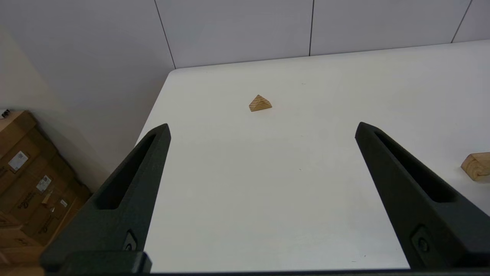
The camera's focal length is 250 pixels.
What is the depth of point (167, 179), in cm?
41.3
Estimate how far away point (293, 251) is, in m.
0.314
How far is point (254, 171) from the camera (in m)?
0.415
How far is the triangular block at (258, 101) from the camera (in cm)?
55.3
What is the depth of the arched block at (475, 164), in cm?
38.4
